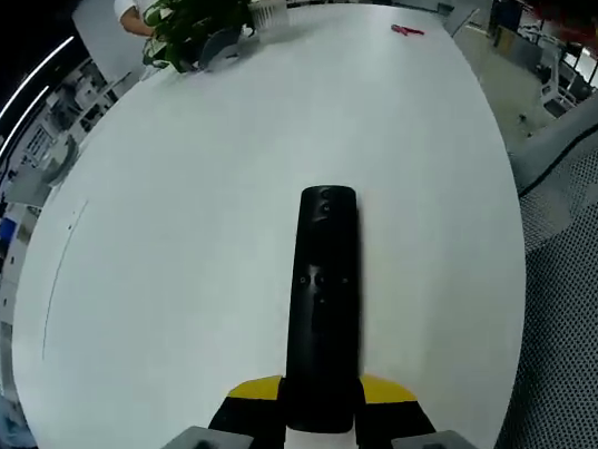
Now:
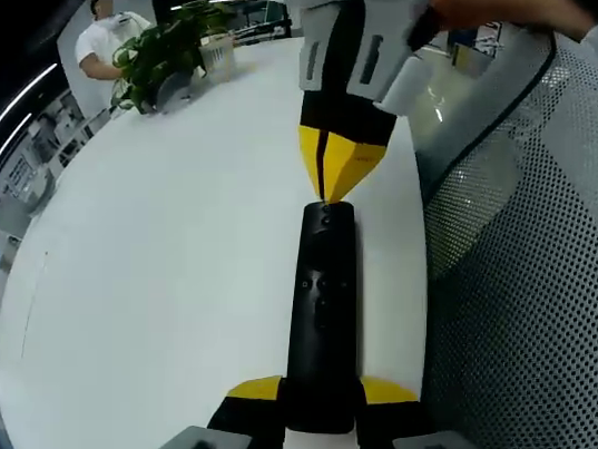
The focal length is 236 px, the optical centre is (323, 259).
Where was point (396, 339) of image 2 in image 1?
[493, 350]
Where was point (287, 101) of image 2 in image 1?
[361, 70]
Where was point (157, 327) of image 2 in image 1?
[235, 329]
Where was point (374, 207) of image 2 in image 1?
[478, 212]
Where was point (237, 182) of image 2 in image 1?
[326, 157]
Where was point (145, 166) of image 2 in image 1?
[194, 128]
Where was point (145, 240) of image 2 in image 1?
[207, 218]
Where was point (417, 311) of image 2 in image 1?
[510, 324]
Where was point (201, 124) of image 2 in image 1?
[260, 84]
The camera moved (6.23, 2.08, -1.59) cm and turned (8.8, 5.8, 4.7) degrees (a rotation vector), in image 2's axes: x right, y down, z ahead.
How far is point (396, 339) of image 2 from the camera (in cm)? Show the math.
Match in image 1: (493, 350)
Lens distortion: too large to triangulate
Depth ≈ 13.7 cm
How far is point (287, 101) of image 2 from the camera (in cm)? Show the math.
Match in image 1: (361, 70)
Lens distortion: too large to triangulate
Depth ≈ 30.7 cm
